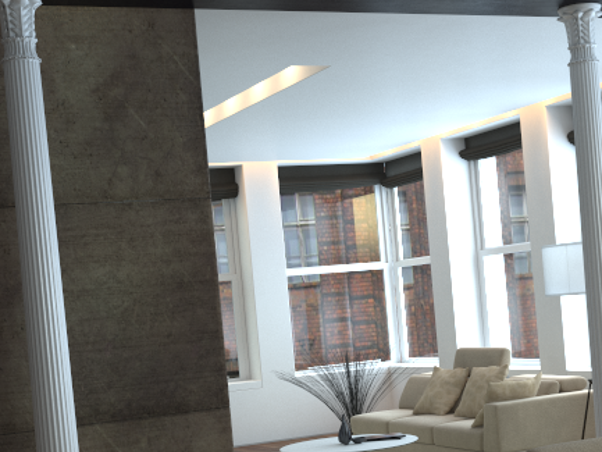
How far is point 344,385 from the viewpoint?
12.3 m

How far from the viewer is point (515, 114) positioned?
11.3m

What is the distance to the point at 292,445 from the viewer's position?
9.14 m

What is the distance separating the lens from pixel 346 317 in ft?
46.0

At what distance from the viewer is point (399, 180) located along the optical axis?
13.8 m

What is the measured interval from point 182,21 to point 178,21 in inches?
0.8

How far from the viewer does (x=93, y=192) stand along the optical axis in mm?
5705

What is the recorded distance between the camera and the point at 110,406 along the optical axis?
5638 millimetres

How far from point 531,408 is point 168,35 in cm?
464

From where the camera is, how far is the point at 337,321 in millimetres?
13959

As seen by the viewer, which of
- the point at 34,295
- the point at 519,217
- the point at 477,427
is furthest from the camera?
the point at 519,217

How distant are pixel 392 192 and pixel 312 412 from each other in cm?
275

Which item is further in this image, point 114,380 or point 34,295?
point 114,380

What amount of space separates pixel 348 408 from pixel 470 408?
2.31 metres

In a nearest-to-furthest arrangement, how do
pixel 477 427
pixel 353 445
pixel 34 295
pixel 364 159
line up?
pixel 34 295, pixel 353 445, pixel 477 427, pixel 364 159

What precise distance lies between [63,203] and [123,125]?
463 mm

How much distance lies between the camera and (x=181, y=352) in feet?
19.0

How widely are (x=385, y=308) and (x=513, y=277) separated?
2502 mm

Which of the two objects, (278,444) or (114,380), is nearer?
(114,380)

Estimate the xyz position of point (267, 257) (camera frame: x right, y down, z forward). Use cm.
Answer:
(-36, 35, 1334)

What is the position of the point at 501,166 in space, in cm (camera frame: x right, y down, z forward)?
(198, -58, 1221)

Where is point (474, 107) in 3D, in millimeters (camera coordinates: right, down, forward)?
(1482, -1000, 10600)

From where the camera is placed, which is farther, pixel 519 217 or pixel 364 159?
pixel 364 159
